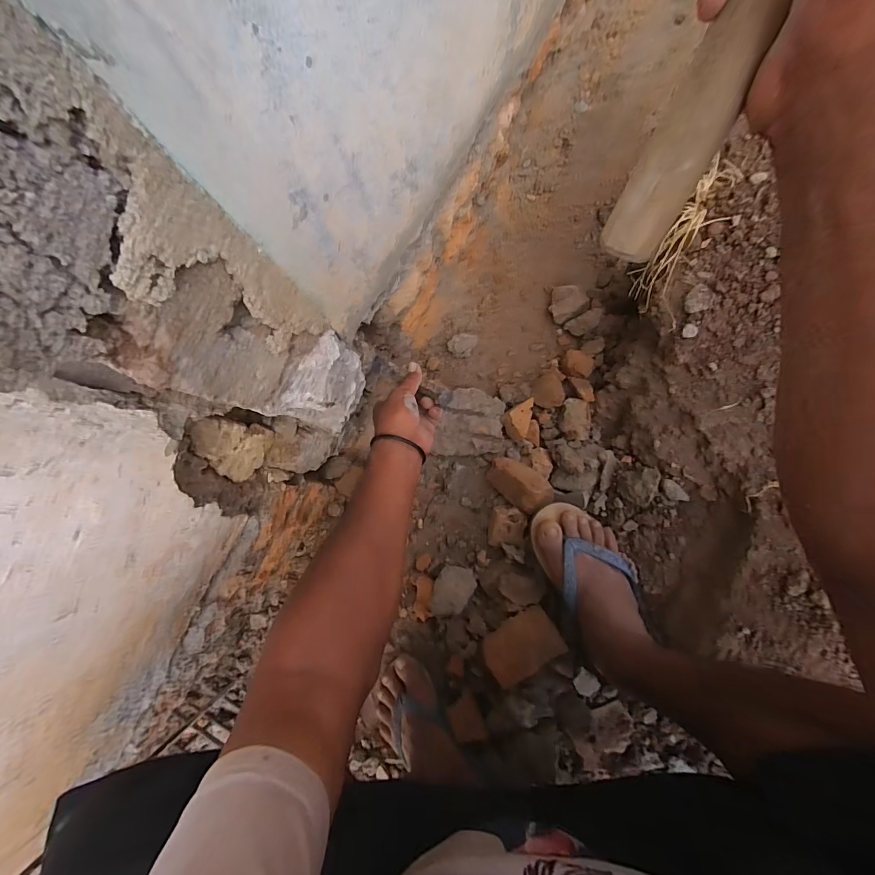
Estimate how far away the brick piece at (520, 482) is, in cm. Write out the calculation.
Edge pixels: (493, 462), (549, 504)
True size ≈ 11.4 cm
Size in the image = √((549 - 493)² + (504 - 462)²) = 70 px
Focal length ≈ 400 px
Distance from the camera = focal length · true size / size in the image = 400 · 11.4 / 70 = 65.1 cm
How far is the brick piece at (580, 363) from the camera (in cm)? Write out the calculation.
Edge pixels: (561, 362), (594, 362)
True size ≈ 5.5 cm
Size in the image = 594 - 561 = 33 px
Distance from the camera = focal length · true size / size in the image = 400 · 5.5 / 33 = 66.7 cm
